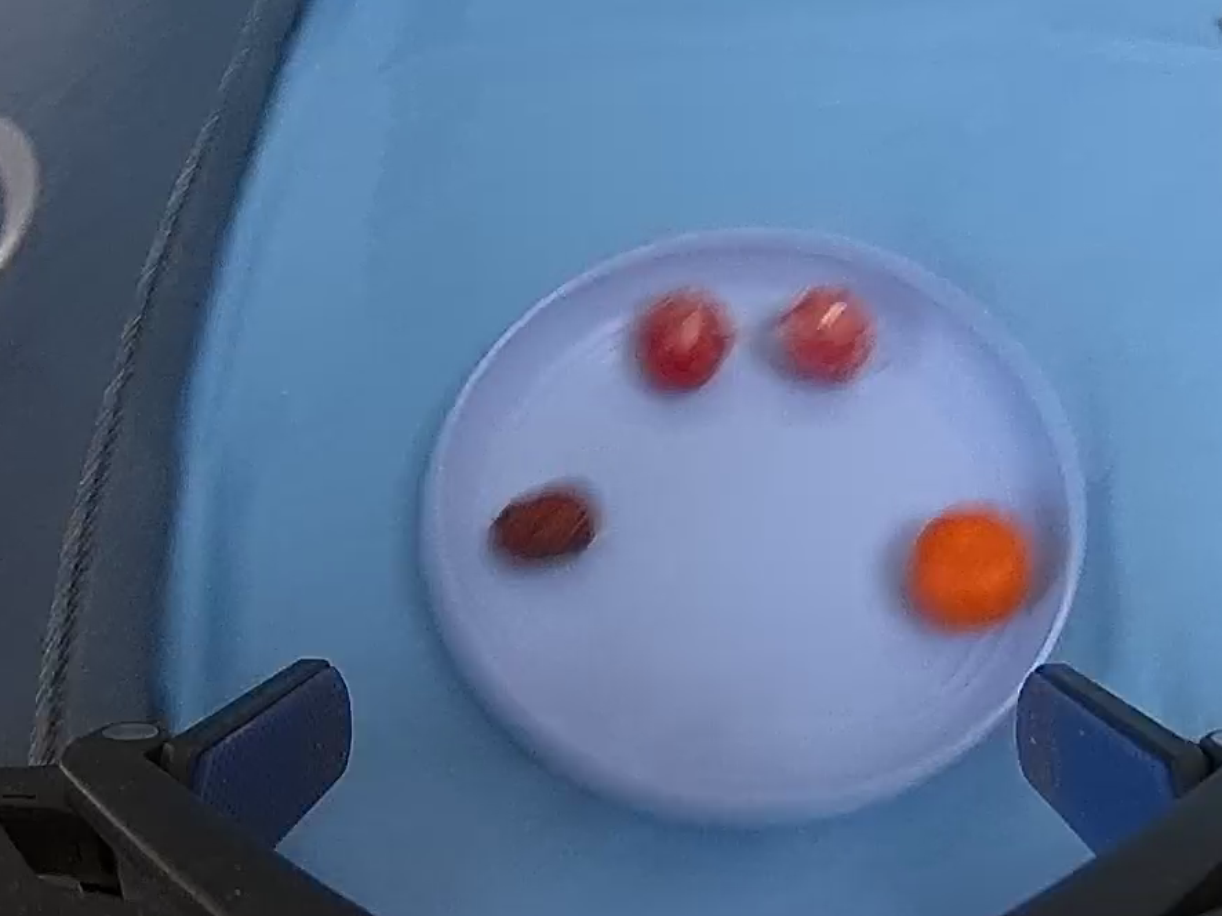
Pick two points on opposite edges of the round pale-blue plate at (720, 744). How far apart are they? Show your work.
Real size ≈ 20.3 cm
Opposite edges: (421, 500), (1082, 555)
Size in the image = √((1082 − 421)² + (555 − 500)²) = 663 px
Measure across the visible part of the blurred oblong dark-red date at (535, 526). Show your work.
Real size ≈ 3.3 cm
Opposite edges: (490, 536), (595, 515)
Size in the image = √((595 − 490)² + (536 − 515)²) = 107 px
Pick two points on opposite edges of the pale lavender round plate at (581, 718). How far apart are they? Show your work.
Real size ≈ 20.3 cm
Opposite edges: (421, 513), (1082, 543)
Size in the image = √((1082 − 421)² + (543 − 513)²) = 662 px
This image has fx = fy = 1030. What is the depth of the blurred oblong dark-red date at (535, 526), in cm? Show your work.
Depth = focal length × real size / size in the image = 1030 × 3.3 / 107 = 31.8 cm
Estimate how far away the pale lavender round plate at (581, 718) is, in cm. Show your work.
Depth = focal length × real size / size in the image = 1030 × 20.3 / 662 = 31.6 cm
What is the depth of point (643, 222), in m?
0.400
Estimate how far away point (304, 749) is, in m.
0.119
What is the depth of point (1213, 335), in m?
0.359
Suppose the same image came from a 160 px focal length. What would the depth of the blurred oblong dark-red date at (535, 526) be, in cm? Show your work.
Depth = focal length × real size / size in the image = 160 × 3.3 / 107 = 4.9 cm
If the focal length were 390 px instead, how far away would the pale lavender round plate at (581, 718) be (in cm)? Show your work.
Depth = focal length × real size / size in the image = 390 × 20.3 / 662 = 12.0 cm
